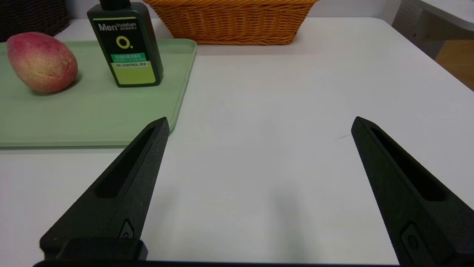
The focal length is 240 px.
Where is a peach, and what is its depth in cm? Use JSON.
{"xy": [42, 58], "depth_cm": 30.0}
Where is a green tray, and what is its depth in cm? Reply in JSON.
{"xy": [96, 114], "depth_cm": 29.9}
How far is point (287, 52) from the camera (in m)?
0.43
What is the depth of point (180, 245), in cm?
18.3
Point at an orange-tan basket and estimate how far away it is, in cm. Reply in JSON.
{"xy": [211, 21], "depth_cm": 40.7}
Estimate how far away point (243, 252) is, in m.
0.18
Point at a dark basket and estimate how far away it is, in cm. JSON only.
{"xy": [40, 16], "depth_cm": 45.6}
